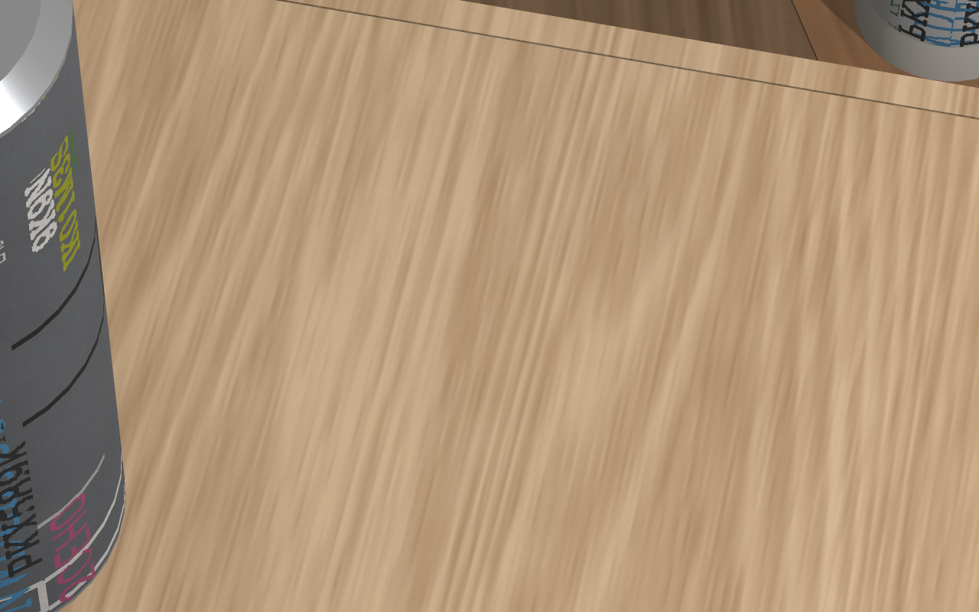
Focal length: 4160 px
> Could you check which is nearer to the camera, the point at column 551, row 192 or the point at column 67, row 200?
the point at column 67, row 200
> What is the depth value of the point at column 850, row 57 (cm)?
113 cm
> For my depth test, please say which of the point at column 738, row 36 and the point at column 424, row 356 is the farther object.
the point at column 738, row 36
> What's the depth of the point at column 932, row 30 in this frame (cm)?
111 cm
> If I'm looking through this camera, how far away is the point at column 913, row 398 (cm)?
70 cm
